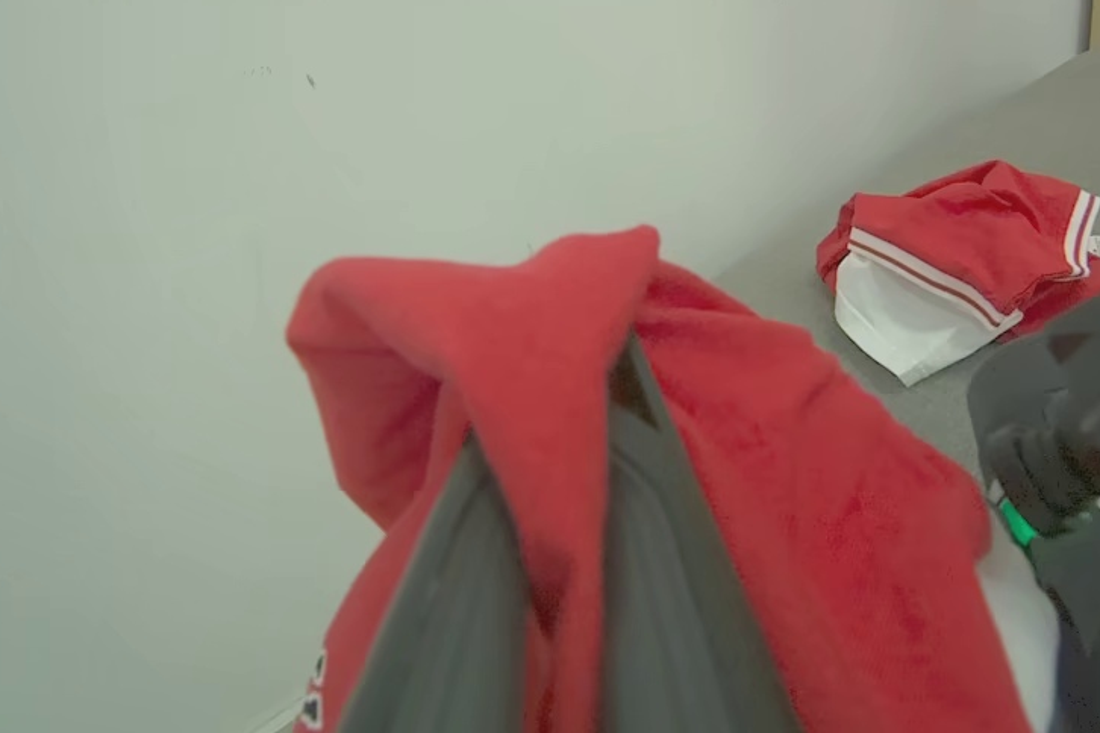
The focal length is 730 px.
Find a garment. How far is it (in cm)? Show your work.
Location: (959, 262)
Opposite edges: (836, 310), (1095, 196)
Size in pixels = √((1095 − 836)² + (310 − 196)²) = 283 px
Real size ≈ 19.3 cm
Depth = focal length × real size / size in pixels = 730 × 19.3 / 283 = 49.8 cm
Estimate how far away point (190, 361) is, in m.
0.555
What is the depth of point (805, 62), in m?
0.917
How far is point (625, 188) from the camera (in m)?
0.782
